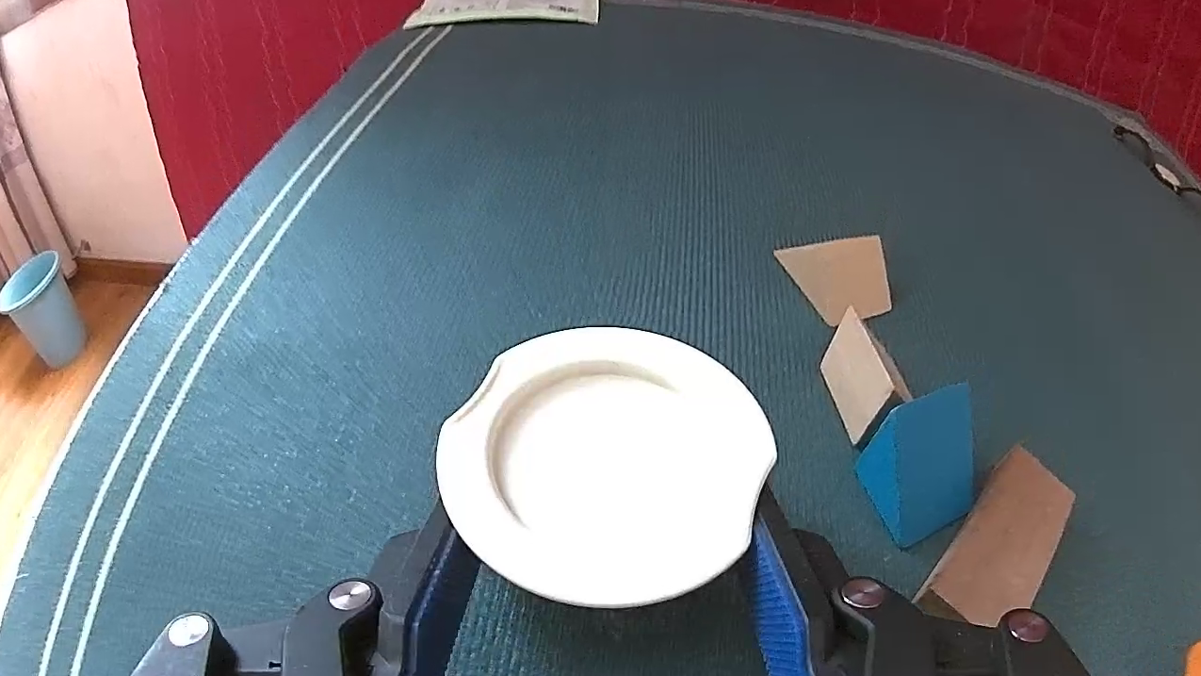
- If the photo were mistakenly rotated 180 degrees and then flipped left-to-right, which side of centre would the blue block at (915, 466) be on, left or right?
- Right.
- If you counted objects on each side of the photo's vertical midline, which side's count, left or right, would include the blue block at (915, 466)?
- Right.
